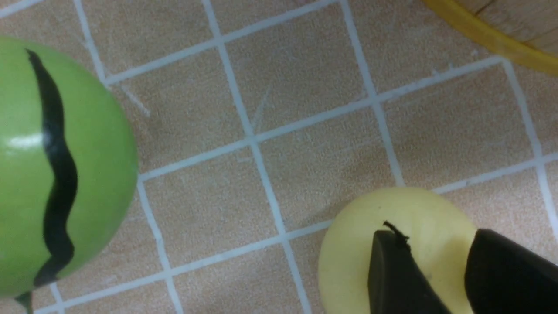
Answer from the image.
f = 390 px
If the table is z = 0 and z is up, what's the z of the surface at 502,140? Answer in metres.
0.000
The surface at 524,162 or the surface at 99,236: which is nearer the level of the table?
surface at 524,162
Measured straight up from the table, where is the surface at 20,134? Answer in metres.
0.062
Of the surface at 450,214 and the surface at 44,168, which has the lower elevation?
surface at 450,214
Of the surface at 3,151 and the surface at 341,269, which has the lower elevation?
surface at 341,269
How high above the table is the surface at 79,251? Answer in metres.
0.046
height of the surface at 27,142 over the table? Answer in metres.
0.062
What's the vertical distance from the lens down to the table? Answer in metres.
0.149
